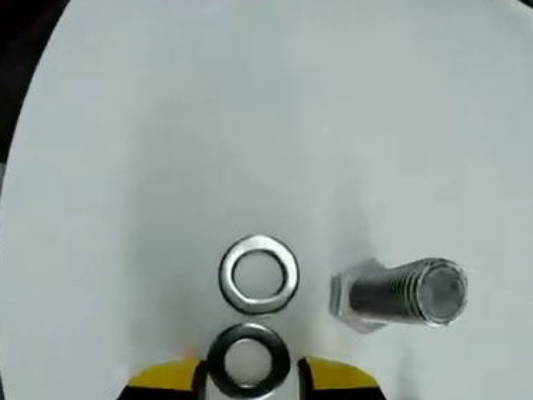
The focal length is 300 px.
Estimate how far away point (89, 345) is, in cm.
13.0
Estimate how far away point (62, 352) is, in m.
0.13
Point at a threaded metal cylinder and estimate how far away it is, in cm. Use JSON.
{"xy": [424, 290], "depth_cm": 6.4}
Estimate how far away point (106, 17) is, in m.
0.19
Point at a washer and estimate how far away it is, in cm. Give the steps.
Position in the image: (255, 243)
Edges: (219, 274), (299, 274)
Apparent span = 299 - 219 = 80 px
Actual span ≈ 3.6 cm
Distance from the camera = focal length · actual span / apparent span = 300 · 3.6 / 80 = 13.5 cm
